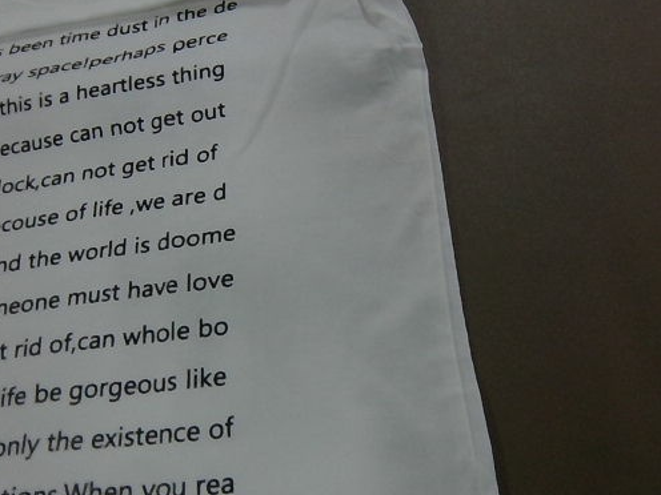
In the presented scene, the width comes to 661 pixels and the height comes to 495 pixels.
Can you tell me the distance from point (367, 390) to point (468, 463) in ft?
0.160

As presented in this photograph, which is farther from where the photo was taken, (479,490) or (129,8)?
(129,8)

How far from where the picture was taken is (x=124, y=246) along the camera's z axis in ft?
0.998

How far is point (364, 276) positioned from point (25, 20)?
26.1 cm

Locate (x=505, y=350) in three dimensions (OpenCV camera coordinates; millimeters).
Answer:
(72, 43, 251)

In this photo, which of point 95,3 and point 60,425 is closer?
point 60,425

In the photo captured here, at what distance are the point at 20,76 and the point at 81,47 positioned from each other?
0.038 metres

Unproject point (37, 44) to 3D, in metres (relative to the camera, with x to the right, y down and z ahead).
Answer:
(-0.167, -0.117, 0.360)

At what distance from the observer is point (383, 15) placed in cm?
31.4

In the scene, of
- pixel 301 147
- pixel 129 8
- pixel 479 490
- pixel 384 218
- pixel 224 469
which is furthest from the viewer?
pixel 129 8

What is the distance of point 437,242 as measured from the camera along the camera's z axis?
0.270 metres

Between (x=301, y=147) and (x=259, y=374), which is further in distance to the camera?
(x=301, y=147)

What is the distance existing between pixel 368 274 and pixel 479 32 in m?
0.137

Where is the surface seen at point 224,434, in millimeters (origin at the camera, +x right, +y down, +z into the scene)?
(-45, 79, 263)

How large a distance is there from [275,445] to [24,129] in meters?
0.220

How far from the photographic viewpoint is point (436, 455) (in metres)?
0.240

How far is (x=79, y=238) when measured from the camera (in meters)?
0.311

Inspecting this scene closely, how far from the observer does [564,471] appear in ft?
0.761

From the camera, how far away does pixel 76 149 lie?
330mm

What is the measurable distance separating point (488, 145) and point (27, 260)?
23.2 centimetres

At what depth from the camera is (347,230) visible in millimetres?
282

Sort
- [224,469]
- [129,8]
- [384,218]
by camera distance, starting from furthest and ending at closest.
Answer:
1. [129,8]
2. [384,218]
3. [224,469]

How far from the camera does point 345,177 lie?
0.955 ft
